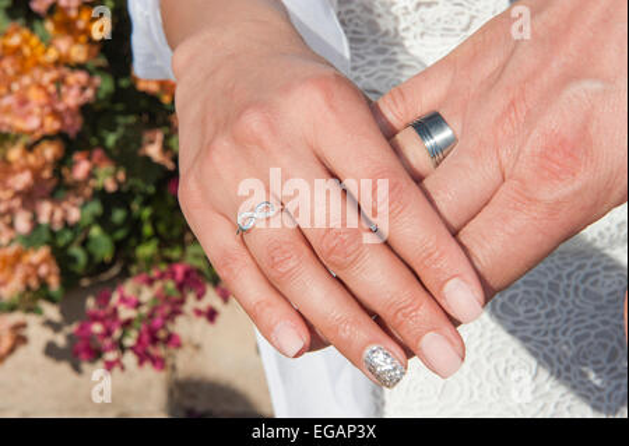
Operator: How long is the silver jewelry at (435, 136) physically (cm)? Number only.
Robot: 2.0
